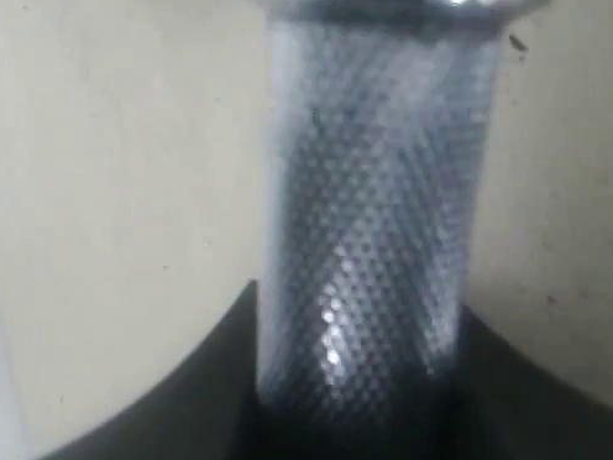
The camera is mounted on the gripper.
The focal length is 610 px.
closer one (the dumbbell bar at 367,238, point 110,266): The dumbbell bar at 367,238.
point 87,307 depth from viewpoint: 23.2 cm.
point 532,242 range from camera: 10.6 cm.
